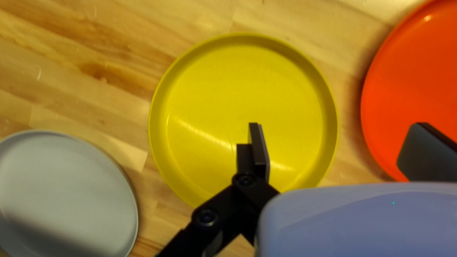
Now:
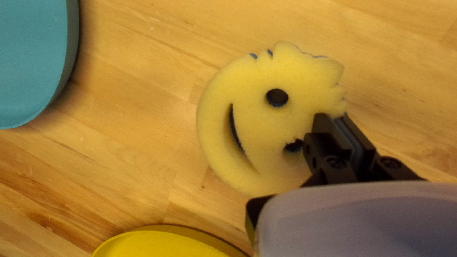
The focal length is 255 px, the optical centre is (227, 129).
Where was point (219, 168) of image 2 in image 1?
out of view
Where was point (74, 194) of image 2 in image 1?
[139, 32]
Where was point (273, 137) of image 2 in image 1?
out of view
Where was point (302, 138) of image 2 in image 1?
moved
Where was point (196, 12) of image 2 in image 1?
out of view
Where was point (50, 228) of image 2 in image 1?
[104, 79]
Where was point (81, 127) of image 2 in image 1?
out of view
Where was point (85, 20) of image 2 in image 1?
out of view
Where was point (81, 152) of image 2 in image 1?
out of view
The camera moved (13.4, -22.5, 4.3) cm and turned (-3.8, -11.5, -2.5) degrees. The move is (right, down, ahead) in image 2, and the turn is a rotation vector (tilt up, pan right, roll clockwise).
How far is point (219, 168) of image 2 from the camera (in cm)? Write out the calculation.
In image 1: out of view, so can't triangulate
Depth ≈ 18.2 cm
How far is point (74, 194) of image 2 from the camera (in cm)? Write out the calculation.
In image 1: (139, 32)
Lens distortion: small
Without the rotation = (139, 32) rotated by (3.8, 11.5, 2.5) degrees = (196, 14)
Disparity in y = 14 - 194 = -180 px
Pixels from centre = 14 - 129 = -115 px
Depth = (focal length * move down - pixels from centre * move ahead) / disparity = (255 * (-22.5) - (-115) * 4.3) / (-180) = (-5737.5 - (-494.5)) / (-180) = -5243 / (-180) = 29.1 cm
